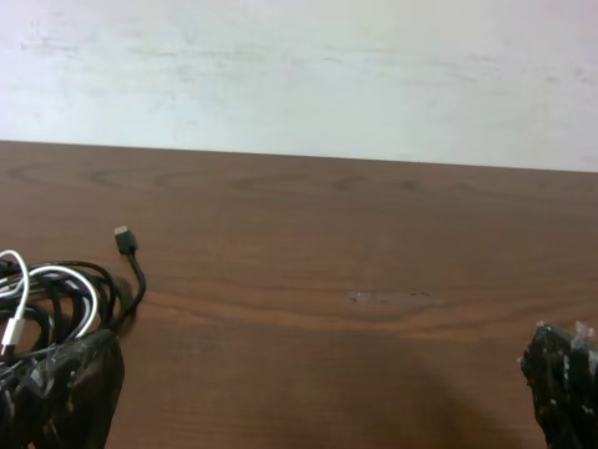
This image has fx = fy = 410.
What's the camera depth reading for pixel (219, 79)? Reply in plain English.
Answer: 22.2 in or so.
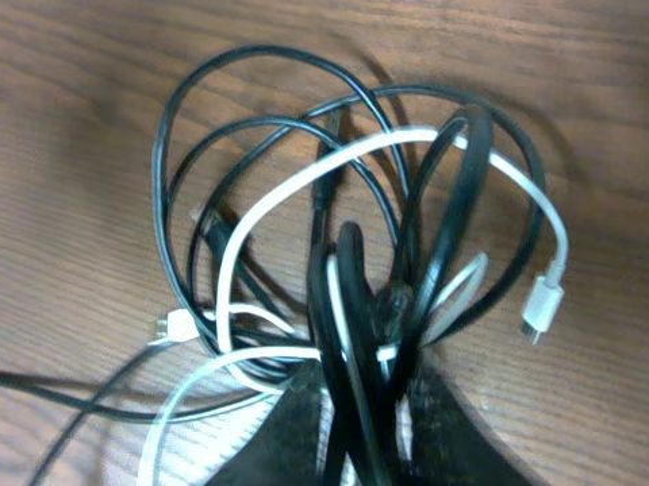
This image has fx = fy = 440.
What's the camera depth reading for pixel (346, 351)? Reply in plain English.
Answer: 3.4 in or so.
